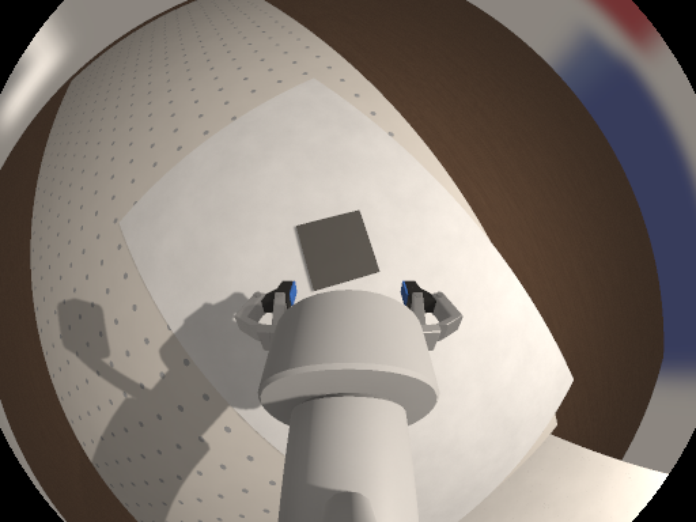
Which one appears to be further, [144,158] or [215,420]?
[144,158]

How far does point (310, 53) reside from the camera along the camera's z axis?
0.995 ft

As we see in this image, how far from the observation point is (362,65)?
44.84 inches

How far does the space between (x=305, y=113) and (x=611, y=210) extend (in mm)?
2891

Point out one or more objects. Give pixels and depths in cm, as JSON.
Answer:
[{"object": "tile", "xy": [337, 249], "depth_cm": 23.6}]

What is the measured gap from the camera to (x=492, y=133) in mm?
1155

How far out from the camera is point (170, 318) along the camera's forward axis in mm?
204

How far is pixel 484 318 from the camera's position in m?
0.244

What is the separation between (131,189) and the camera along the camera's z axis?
225mm

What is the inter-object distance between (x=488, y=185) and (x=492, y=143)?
1.140ft

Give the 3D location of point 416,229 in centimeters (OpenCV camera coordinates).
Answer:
(7.5, -3.5, 25.4)

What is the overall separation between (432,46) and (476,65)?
40.6cm

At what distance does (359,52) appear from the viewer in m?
1.174

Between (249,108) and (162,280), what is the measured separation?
0.250 m

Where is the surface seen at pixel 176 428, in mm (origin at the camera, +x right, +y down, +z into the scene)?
(-200, 196, 179)

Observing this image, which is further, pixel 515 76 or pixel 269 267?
pixel 515 76

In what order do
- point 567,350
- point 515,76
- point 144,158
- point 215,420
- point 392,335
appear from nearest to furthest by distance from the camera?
1. point 392,335
2. point 215,420
3. point 144,158
4. point 567,350
5. point 515,76

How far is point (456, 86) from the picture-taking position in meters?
1.213
